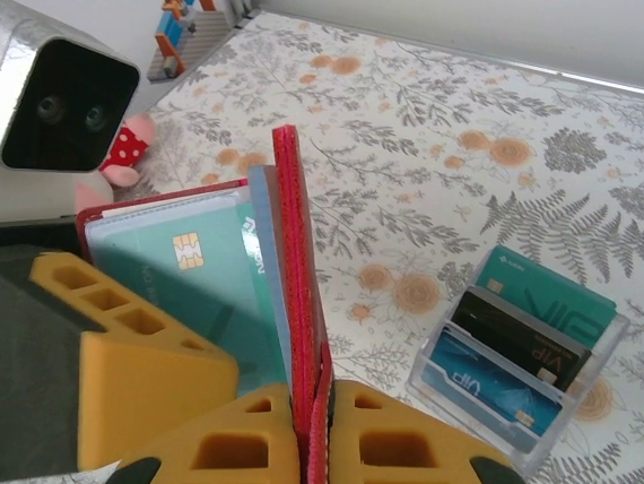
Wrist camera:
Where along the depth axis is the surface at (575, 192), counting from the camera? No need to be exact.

0.43m

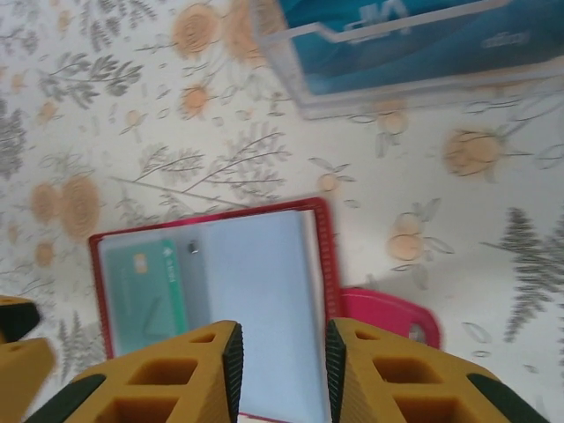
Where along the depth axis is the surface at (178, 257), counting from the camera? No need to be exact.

0.19m

